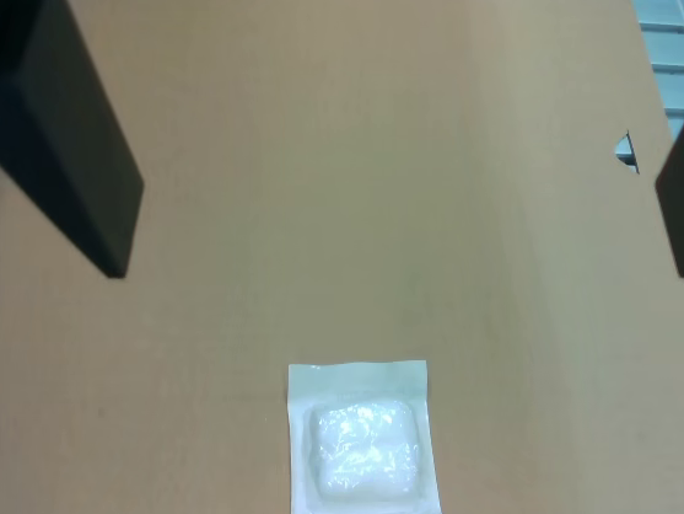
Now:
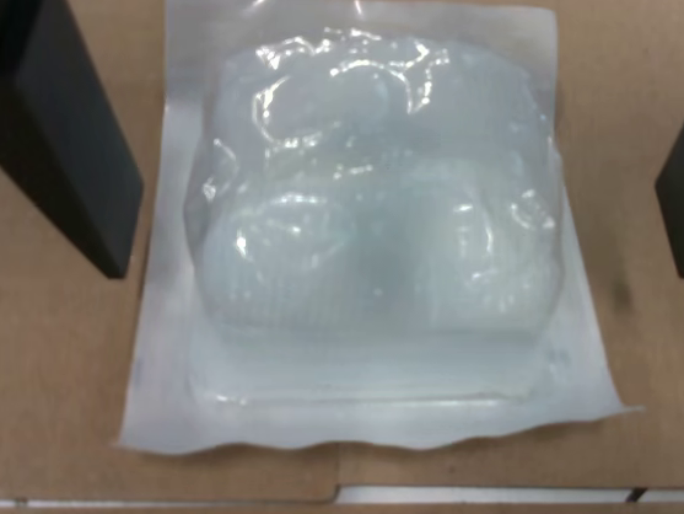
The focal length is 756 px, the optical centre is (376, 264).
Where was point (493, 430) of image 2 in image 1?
out of view
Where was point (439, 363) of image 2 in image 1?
[386, 507]
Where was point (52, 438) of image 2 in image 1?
out of view
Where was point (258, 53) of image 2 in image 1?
[331, 417]
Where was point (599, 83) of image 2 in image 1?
[445, 380]
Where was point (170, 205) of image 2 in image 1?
[295, 448]
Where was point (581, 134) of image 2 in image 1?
[437, 405]
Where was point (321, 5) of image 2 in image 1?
[344, 369]
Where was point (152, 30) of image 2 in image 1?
[279, 368]
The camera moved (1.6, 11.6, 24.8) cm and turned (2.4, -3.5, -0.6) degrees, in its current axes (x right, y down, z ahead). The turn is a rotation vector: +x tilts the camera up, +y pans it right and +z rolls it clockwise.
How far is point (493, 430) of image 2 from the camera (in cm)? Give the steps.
In image 1: out of view, so can't triangulate
Depth by eye ≈ 11.1 cm
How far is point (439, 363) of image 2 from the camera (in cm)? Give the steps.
In image 1: (386, 507)
Lens distortion: small
Corrected for the turn = (386, 507) rotated by (-2.4, 3.5, 0.6) degrees = (430, 543)
Shift in y = 543 − 363 = 180 px
Pixels from centre = 543 − 264 = 279 px
Depth = (focal length × move down − pixels from centre × move ahead) ÷ shift = (756 × 11.6 − 279 × 24.8) ÷ 180 = (8769.6 − 6919.2) ÷ 180 = 1850.4 ÷ 180 = 10.3 cm
